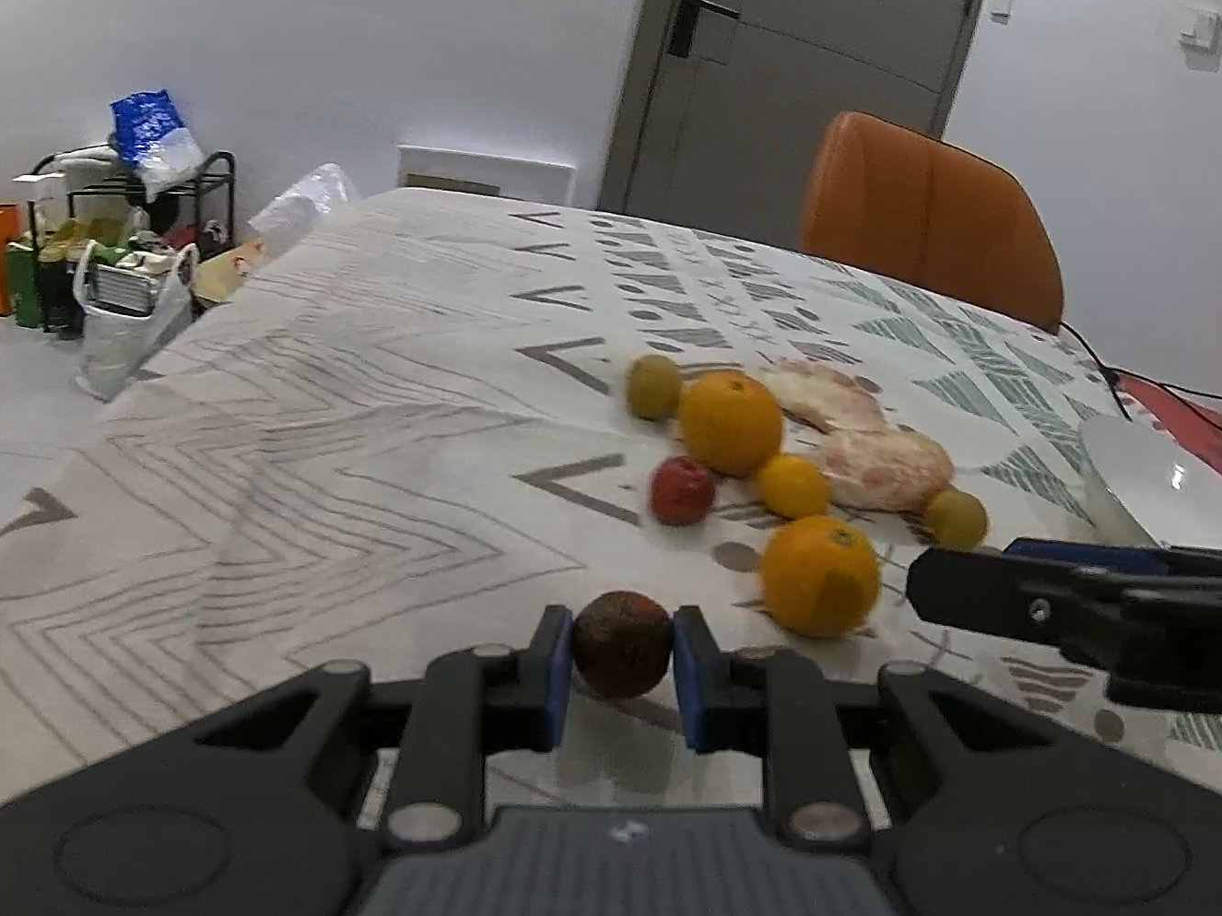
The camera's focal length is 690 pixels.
Imagine someone sliding the green fruit seen at 957,520 over to the dark red-brown fruit seen at 620,632. Right or left, in the image?
A. left B. right

A.

Would the gripper, opening to 0.009m, be too small for the red fruit seen at 681,490?
A. Yes B. No

A.

in this photo, which way does the green fruit seen at 957,520 have to slide to end up at the red fruit seen at 681,490: right or left?
A. left B. right

A.

depth check: moving the dark red-brown fruit seen at 620,632 to the green fruit seen at 957,520, does it go closer to the camera or farther from it?
A. farther B. closer

A.

The red fruit seen at 681,490 stays put while the dark red-brown fruit seen at 620,632 is moved to it. Is that move closer to the camera or farther from the camera?
A. farther B. closer

A.

Which direction in the image, down or up, should the dark red-brown fruit seen at 620,632 be moved toward the red fruit seen at 681,490?
A. up B. down

A.

